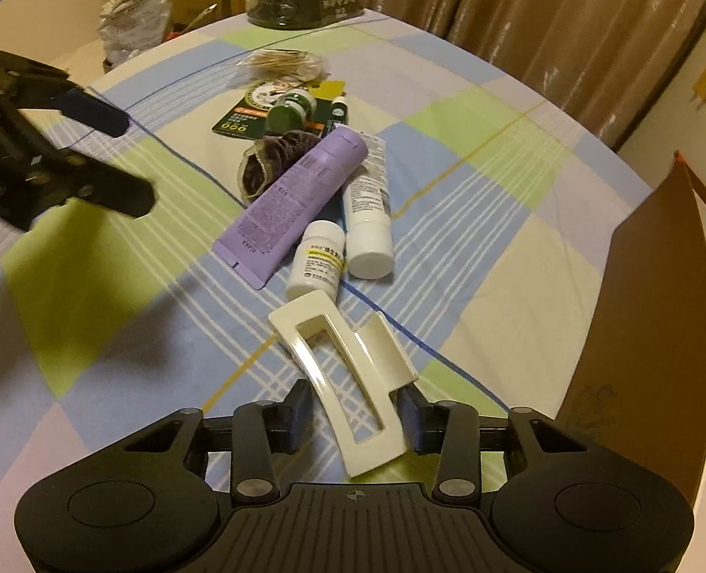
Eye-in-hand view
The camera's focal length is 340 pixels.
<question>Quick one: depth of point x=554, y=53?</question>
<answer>roughly 879 mm</answer>
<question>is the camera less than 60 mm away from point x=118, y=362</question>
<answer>no</answer>
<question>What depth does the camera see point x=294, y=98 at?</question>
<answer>roughly 237 mm</answer>
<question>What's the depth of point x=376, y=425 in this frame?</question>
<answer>roughly 151 mm</answer>
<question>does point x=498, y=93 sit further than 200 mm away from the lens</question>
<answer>yes</answer>
